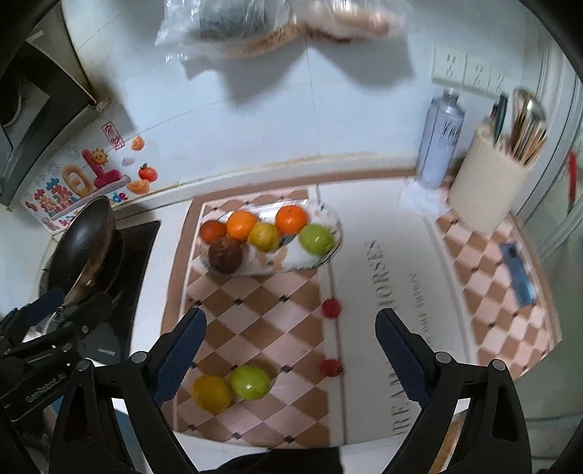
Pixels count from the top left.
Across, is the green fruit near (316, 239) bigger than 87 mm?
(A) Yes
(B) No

B

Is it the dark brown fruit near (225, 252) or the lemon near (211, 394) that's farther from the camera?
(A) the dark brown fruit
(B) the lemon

A

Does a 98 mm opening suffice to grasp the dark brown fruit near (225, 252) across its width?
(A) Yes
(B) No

A

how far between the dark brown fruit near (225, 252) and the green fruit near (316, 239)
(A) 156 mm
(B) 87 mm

A

